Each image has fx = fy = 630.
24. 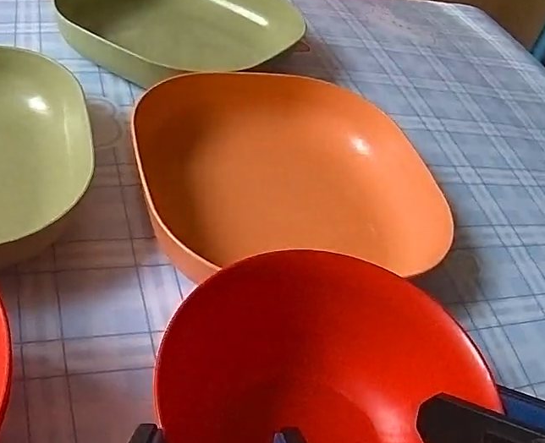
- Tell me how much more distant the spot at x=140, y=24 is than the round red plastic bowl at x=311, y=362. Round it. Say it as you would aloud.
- nineteen centimetres
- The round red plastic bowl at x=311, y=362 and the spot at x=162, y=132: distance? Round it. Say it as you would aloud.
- fourteen centimetres
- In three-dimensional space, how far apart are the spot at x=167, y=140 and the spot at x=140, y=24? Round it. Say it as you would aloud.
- thirteen centimetres
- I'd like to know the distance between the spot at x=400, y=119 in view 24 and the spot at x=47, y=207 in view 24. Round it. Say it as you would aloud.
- twenty-four centimetres
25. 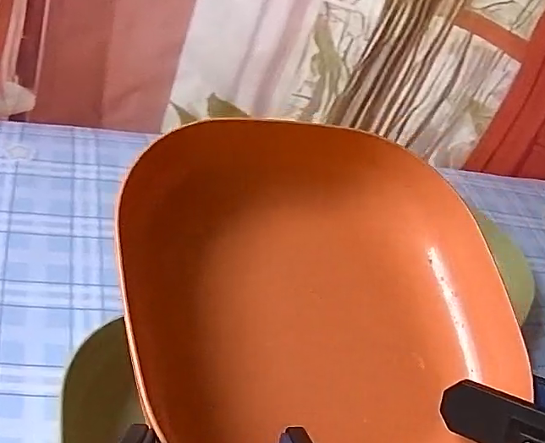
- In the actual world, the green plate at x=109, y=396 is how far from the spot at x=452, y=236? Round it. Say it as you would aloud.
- fifteen centimetres
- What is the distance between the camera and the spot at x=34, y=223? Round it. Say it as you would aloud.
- thirty-two centimetres
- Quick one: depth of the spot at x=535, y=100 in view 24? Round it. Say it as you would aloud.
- fifty centimetres
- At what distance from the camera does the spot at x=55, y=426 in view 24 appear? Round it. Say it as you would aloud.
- twenty-two centimetres
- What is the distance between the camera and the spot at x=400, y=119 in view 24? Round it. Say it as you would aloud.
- forty-two centimetres
